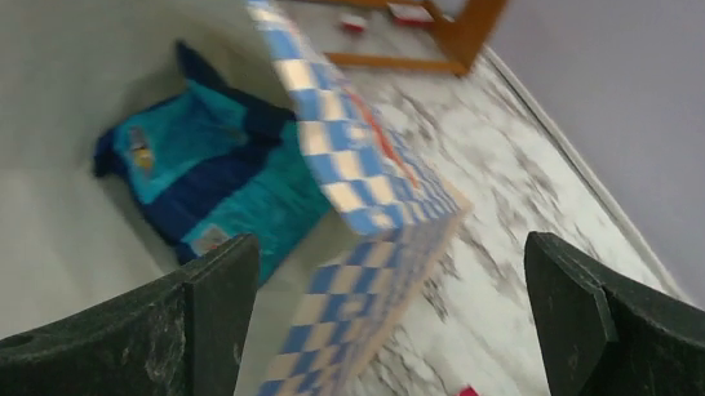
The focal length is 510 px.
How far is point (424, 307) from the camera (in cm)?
48.7
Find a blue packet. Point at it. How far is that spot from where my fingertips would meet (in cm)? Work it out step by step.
Where the fingertips would meet: pixel (392, 241), depth ≈ 14.9 cm
Blue packet: pixel (207, 177), depth ≈ 41.6 cm
Forward = object depth − fingertip depth = 41.6 − 14.9 = 26.7 cm
Right of the fingertips ≈ -16.4 cm
Down from the fingertips ≈ -2.0 cm
Total distance = √(forward² + right² + down²) = √(26.7² + (-16.4)² + (-2.0)²) = 31.4 cm
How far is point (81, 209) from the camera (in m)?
0.416
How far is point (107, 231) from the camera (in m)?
0.416
